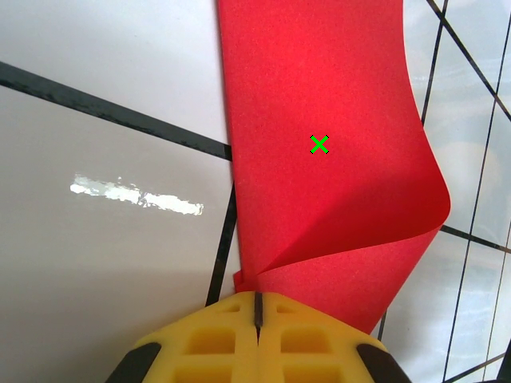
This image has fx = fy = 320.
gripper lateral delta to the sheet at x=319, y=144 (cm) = right: 2.0
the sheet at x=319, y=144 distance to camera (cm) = 10.5
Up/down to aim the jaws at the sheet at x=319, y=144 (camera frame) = up
